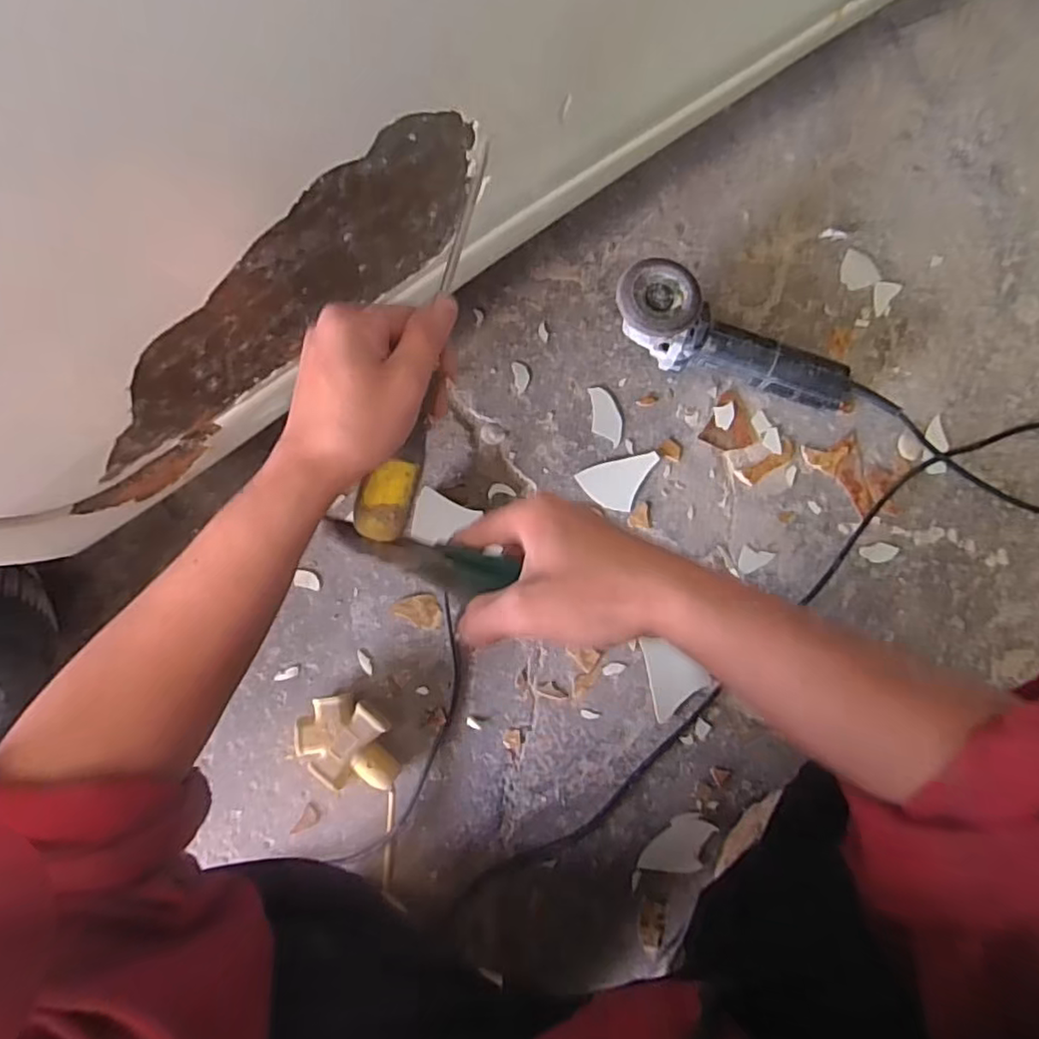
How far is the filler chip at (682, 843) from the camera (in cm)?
66.1
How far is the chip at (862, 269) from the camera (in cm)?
78.1
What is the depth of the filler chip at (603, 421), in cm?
74.6
